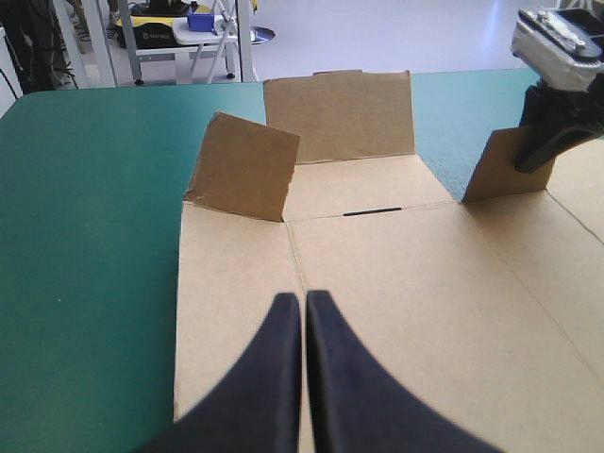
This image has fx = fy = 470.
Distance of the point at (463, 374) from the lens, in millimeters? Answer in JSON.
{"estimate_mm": 319}
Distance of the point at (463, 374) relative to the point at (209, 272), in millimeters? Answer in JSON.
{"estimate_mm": 209}
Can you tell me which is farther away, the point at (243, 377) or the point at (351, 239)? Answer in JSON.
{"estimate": "point at (351, 239)"}
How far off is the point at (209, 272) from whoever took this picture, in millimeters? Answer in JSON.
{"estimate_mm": 391}
